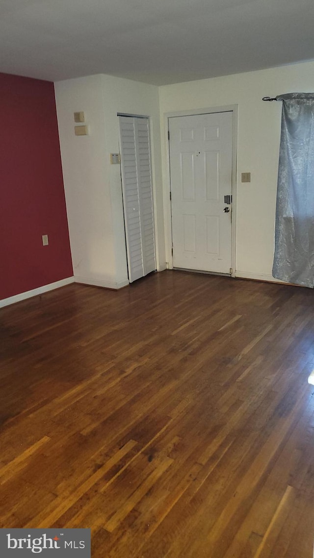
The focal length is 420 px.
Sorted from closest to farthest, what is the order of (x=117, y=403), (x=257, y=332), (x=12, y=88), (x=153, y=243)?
1. (x=117, y=403)
2. (x=257, y=332)
3. (x=12, y=88)
4. (x=153, y=243)

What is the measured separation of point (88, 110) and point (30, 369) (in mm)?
2929

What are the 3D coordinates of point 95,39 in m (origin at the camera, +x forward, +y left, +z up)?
(3.19, 0.46, 1.82)

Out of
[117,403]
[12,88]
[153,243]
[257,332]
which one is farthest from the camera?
[153,243]

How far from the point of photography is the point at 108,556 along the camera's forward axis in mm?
1646

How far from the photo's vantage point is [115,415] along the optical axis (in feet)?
8.32

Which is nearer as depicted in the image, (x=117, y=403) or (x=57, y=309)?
(x=117, y=403)

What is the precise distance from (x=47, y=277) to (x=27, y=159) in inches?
54.1

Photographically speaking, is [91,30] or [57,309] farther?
[57,309]

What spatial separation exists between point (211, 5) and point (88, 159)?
2.47m

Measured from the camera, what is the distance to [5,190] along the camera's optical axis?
4.41m

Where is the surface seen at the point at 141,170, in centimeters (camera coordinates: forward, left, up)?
(513, 19, 133)

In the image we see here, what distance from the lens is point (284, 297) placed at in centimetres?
443

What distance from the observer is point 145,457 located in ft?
7.12

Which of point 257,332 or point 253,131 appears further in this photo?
point 253,131

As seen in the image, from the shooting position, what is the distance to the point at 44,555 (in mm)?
1679

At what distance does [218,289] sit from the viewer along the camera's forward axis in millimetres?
4832

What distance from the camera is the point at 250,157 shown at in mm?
4785

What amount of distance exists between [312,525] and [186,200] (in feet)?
13.8

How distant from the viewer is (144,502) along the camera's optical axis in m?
1.89

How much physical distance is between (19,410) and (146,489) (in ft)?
3.49

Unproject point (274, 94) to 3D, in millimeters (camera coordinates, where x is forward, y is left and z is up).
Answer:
(4477, -1247, 1969)

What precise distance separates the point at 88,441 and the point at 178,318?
6.10 feet
